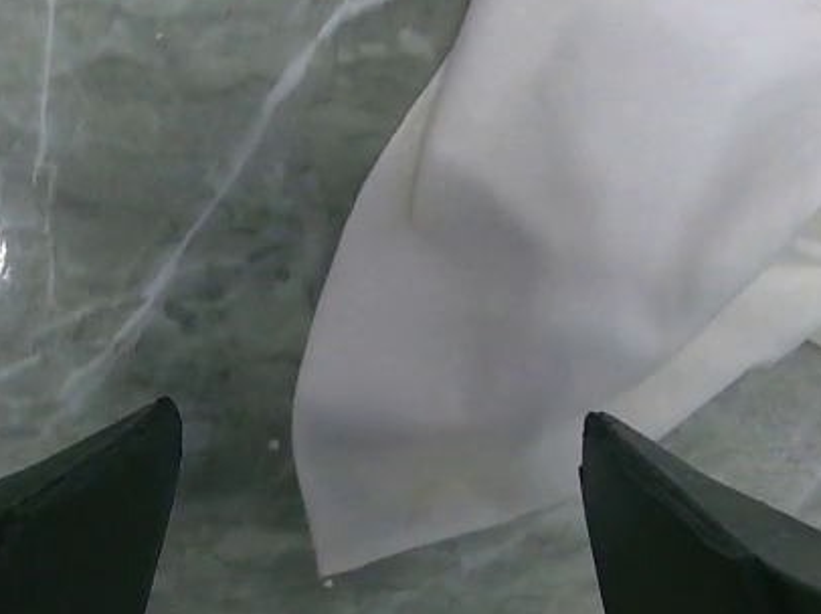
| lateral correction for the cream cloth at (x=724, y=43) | right |
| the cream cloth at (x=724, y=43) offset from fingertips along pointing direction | 2.4 in |
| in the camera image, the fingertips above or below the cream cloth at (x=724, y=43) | below |
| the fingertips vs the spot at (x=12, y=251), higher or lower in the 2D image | lower |
